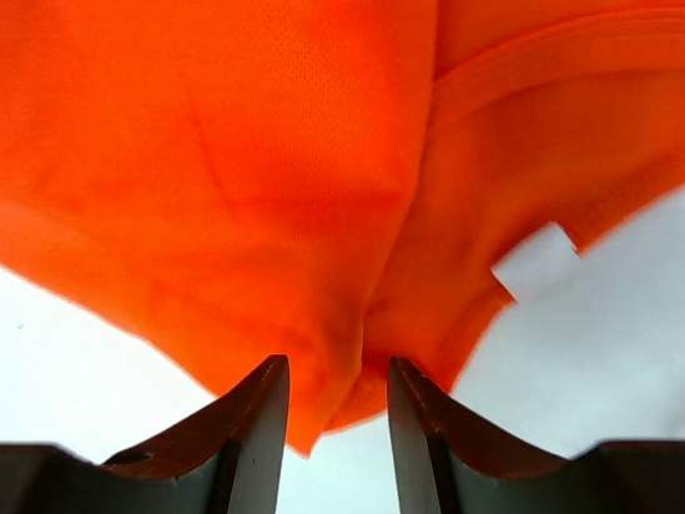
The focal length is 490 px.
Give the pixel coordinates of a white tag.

(534,262)

